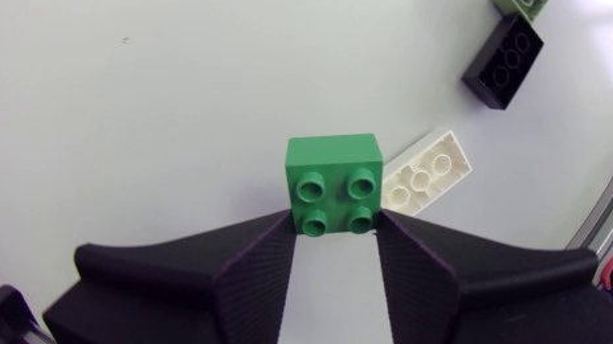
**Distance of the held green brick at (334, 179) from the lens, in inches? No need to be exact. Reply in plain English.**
The held green brick at (334, 179) sits 4 inches from the camera.

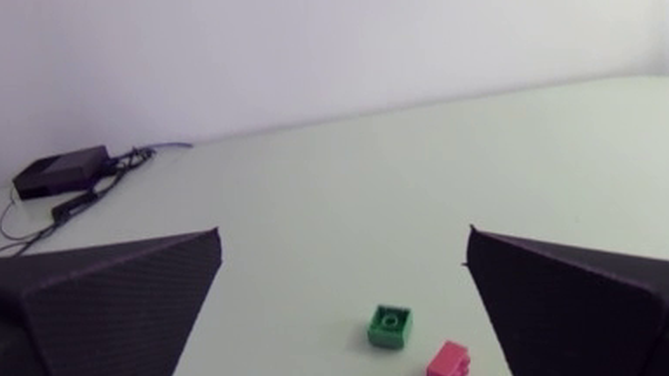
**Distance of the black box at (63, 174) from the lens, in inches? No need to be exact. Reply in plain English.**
The black box at (63, 174) sits 28 inches from the camera.

